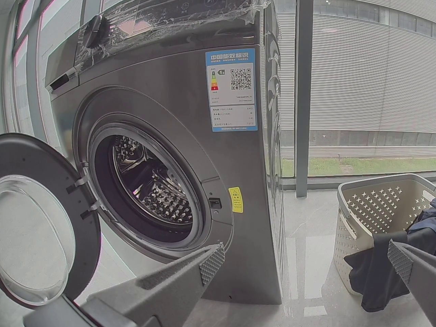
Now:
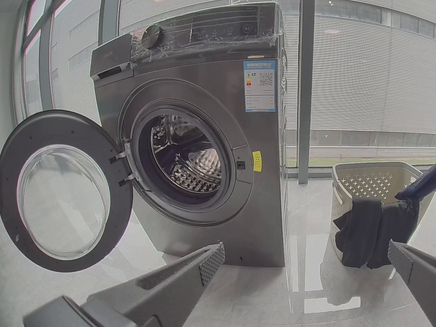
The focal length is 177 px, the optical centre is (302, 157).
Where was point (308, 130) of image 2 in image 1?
[306, 134]
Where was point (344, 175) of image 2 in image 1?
[350, 196]
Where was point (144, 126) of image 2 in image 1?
[98, 146]
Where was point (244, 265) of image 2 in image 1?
[235, 301]
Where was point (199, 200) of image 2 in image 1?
[174, 235]
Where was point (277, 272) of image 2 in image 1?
[273, 310]
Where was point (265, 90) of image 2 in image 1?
[240, 98]
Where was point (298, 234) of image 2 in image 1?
[296, 261]
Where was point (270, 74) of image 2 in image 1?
[247, 71]
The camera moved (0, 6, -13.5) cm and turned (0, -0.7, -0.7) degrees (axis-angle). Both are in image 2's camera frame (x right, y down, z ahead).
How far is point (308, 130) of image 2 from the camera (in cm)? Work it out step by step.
In image 1: (306, 134)
Lens distortion: small
Without the rotation = (306, 134) rotated by (0, 0.7, 0.7) degrees = (308, 134)
Shift in y = 134 − 130 = 4 px, too small to triangulate
Depth by eye ≈ 105.7 cm
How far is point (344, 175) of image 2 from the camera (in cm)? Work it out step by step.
In image 1: (350, 196)
Lens distortion: small
Without the rotation = (350, 196) rotated by (0, 0.7, 0.7) degrees = (352, 197)
Shift in y = 197 − 175 = 22 px
Pixels from centre = 197 − 157 = 40 px
Depth = (focal length × move down − pixels from centre × move ahead) ÷ shift = (177 × 6 − 40 × (-13.5)) ÷ 22 = (1062 − (-540)) ÷ 22 = 1602 ÷ 22 = 72.8 cm
